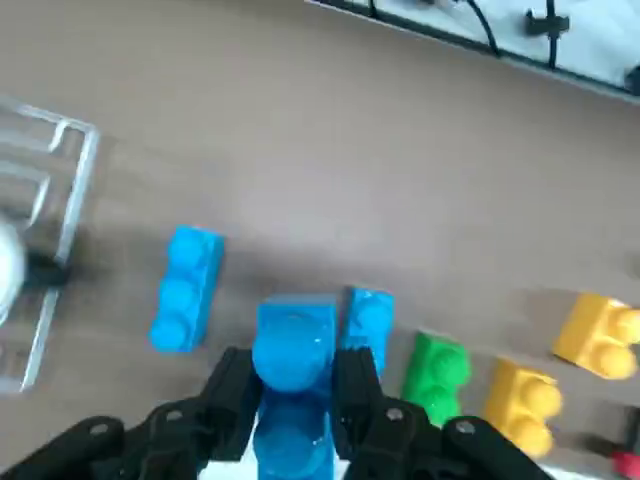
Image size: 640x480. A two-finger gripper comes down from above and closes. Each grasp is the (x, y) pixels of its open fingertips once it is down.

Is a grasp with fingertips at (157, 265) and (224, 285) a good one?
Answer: Yes

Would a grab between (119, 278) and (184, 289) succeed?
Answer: No

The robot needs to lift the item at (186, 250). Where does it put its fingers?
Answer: [[158, 280], [221, 293]]

